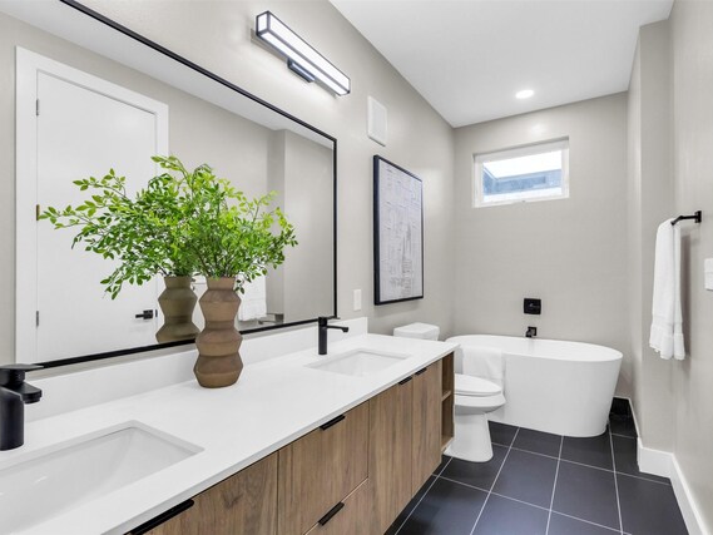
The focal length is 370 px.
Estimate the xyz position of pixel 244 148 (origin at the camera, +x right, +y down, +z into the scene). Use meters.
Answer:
(-0.46, -0.49, 1.54)

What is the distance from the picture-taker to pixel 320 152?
196 cm

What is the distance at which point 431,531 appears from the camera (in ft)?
5.50

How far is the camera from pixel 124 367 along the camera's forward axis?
1.12 meters

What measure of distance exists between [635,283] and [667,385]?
2.44 ft

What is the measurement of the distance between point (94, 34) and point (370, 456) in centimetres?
151

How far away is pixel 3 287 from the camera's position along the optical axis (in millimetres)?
895

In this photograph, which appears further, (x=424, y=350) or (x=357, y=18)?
(x=357, y=18)

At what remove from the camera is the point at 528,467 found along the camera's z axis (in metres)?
2.20

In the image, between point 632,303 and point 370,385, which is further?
point 632,303

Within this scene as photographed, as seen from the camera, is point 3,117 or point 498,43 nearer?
point 3,117

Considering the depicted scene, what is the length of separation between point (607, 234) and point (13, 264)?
370cm

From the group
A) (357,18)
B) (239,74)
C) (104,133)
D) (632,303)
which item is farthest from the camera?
(632,303)

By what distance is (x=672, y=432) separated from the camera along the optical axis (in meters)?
2.09

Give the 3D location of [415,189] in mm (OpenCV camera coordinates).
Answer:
(475, -620, 2921)

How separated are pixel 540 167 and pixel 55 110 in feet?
11.8

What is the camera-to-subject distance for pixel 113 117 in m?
1.10

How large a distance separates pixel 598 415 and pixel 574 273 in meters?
1.21

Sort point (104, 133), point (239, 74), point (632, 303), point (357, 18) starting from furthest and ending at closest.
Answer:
point (632, 303), point (357, 18), point (239, 74), point (104, 133)

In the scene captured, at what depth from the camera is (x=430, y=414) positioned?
1.63m

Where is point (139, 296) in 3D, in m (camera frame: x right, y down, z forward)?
(-0.67, 0.09, 1.16)

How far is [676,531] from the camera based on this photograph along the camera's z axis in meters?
1.63

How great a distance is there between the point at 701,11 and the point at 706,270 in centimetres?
111
